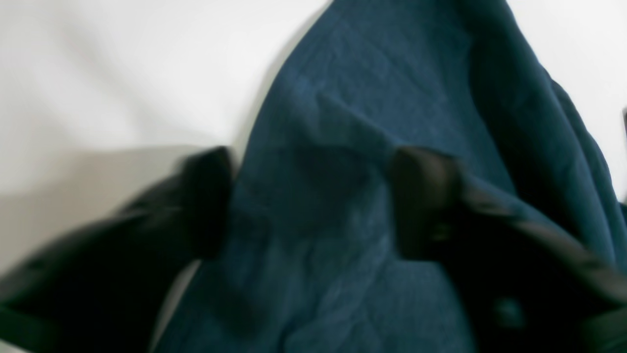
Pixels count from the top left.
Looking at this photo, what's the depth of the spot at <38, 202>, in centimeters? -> Around 9.7 centimeters
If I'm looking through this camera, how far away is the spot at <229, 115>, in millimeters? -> Around 114 millimeters
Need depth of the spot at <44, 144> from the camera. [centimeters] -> Around 9.9 centimeters
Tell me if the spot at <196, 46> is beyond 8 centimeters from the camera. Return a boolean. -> True
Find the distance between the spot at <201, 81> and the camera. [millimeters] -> Around 113 millimeters
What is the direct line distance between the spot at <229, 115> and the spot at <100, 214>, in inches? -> Around 2.4 inches
